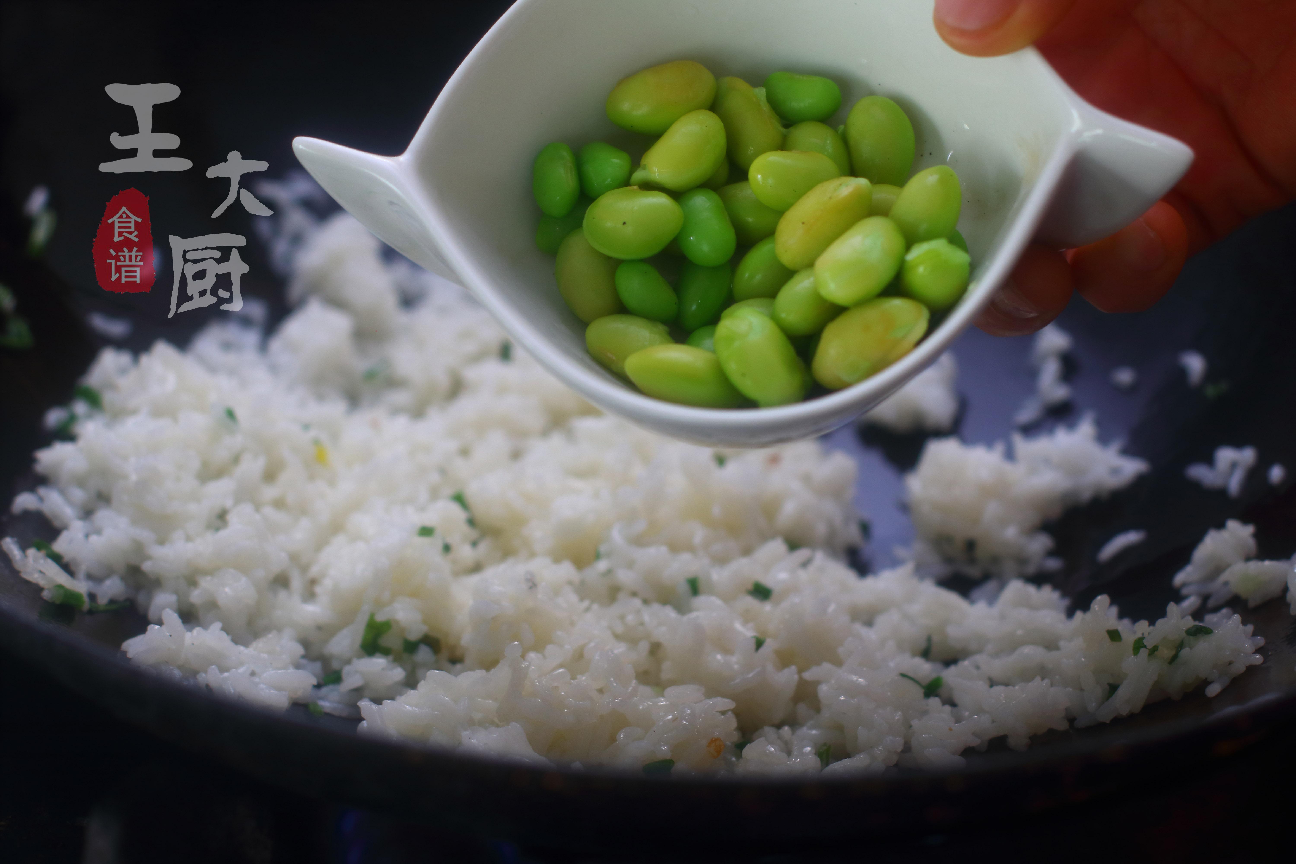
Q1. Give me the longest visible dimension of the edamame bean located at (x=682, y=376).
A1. 1.6 cm

